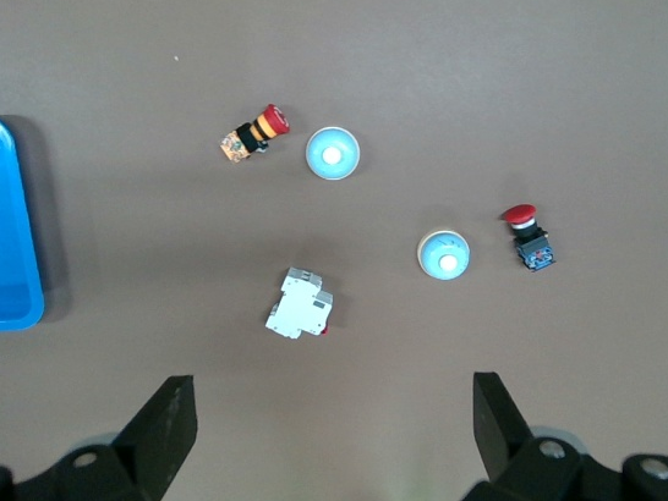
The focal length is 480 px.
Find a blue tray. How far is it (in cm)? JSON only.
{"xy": [7, 297], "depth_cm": 59.7}
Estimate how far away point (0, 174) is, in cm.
56.8
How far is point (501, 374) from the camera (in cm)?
64.4
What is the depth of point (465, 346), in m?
0.634
